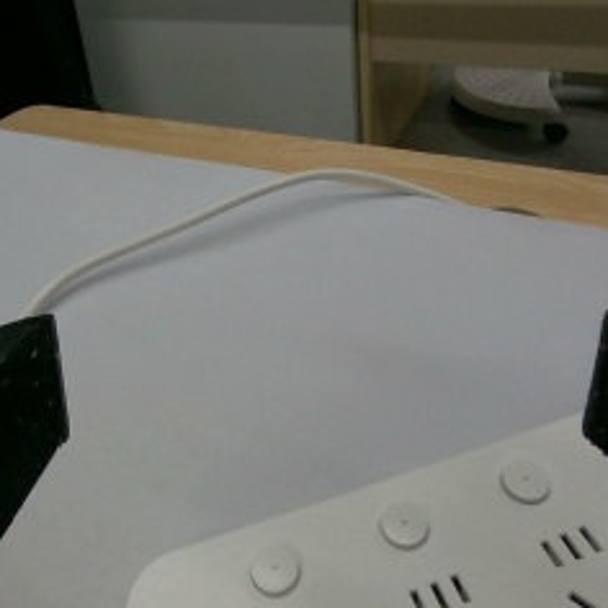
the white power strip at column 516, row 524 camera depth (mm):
169
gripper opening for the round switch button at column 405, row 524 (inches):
0.6
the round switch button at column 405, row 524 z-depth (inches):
6.8
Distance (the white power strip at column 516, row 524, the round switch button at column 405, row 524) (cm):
3.3
